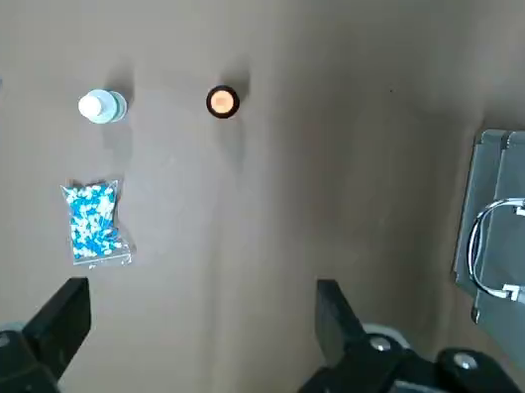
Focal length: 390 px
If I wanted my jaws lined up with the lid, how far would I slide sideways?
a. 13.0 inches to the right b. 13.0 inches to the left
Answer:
a. 13.0 inches to the right
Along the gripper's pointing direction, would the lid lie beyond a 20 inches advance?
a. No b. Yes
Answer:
a. No
